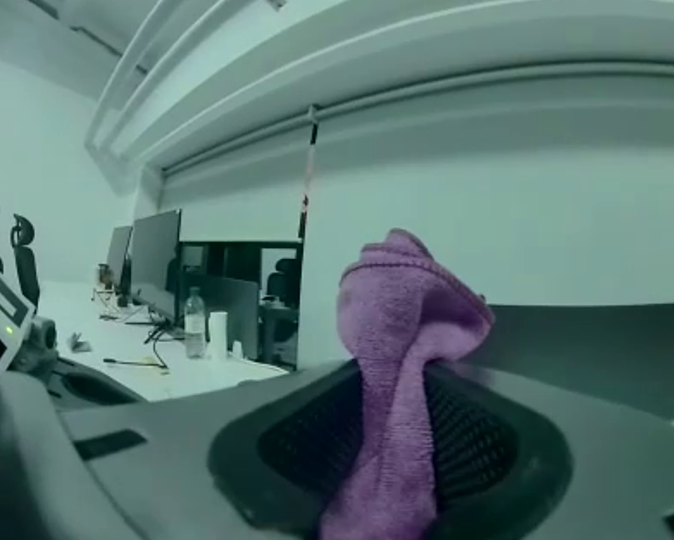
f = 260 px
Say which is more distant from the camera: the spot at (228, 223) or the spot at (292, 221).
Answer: spot at (228, 223)
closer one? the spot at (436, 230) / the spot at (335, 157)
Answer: spot at (436, 230)
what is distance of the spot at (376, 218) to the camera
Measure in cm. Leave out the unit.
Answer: 88.7
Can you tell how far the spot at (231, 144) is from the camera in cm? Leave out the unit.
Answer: 142.6
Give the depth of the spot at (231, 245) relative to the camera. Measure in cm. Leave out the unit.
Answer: 139.1
